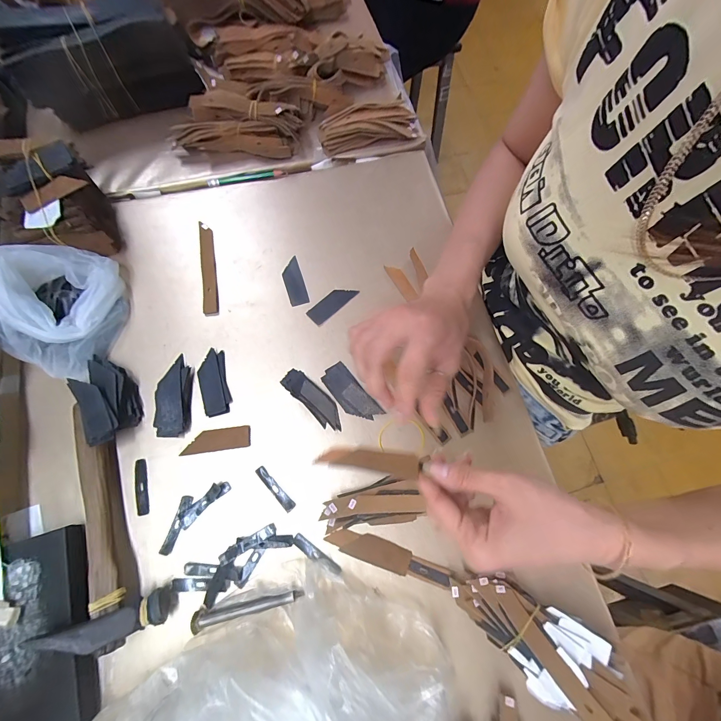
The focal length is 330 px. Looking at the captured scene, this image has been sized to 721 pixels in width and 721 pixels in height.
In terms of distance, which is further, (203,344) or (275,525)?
(203,344)

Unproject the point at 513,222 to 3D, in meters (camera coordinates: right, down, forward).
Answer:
(0.115, -0.103, 0.244)

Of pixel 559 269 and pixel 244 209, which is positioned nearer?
pixel 559 269

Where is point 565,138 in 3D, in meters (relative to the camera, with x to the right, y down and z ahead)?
(0.129, -0.140, 0.206)

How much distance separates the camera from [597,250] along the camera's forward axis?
0.204 meters

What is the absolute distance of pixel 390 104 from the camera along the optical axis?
0.462 meters

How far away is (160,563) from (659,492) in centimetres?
130.6

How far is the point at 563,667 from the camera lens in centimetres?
26.2

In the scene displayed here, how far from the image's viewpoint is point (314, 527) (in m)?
0.321

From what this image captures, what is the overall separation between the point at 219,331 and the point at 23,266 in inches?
8.10

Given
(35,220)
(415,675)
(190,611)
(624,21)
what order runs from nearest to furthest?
1. (624,21)
2. (415,675)
3. (190,611)
4. (35,220)

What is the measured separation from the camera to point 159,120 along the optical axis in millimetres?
461

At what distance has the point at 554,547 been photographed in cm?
20.9

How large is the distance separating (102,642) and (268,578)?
0.129m

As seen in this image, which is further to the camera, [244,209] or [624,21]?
[244,209]

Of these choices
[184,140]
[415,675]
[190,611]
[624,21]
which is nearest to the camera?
[624,21]

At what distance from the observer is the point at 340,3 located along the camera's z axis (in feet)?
1.766

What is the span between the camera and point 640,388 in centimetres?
21.4

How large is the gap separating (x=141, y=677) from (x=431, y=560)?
0.882 feet

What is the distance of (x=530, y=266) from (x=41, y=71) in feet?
1.890

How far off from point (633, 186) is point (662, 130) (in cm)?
2.5

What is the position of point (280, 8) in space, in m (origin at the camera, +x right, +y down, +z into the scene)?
(-0.117, -0.514, 0.477)

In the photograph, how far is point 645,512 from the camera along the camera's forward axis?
23.3cm
